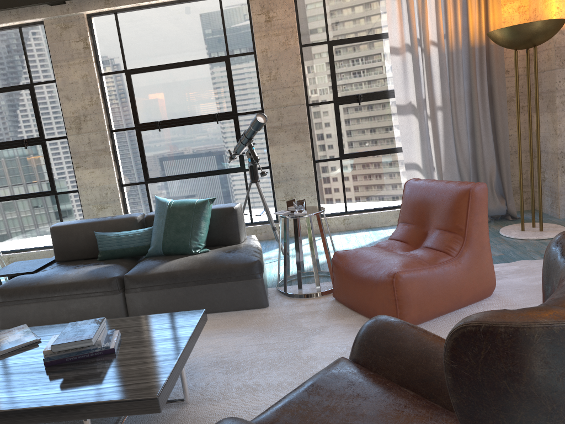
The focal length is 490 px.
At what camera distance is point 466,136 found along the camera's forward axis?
16.6 feet

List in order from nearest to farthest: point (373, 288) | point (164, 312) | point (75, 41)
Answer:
point (373, 288), point (164, 312), point (75, 41)

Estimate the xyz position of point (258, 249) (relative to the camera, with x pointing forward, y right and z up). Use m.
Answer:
(3.89, -0.19, -0.30)

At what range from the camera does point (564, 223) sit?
4.68 meters

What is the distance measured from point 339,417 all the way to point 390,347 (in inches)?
13.7

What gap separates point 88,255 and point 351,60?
130 inches

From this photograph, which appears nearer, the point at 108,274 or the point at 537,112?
the point at 108,274

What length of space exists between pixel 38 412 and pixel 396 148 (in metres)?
4.38

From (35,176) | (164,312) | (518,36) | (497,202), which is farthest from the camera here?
(35,176)

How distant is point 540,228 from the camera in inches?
175

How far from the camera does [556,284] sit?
1.13 meters

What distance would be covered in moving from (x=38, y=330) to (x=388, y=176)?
3.88 m

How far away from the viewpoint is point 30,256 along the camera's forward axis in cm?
581

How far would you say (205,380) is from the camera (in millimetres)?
2579

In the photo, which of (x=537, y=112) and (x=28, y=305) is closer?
(x=28, y=305)

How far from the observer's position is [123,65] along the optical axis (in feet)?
17.7

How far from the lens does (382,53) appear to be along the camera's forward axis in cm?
523

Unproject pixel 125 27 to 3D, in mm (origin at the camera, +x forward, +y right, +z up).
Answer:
(5324, -1708, 2008)

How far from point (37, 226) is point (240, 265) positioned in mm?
3495

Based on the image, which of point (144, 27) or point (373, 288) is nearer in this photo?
point (373, 288)

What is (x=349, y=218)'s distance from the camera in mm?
5518

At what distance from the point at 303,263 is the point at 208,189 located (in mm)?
1966

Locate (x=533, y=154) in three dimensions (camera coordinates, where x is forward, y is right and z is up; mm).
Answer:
(5270, 2707, 621)
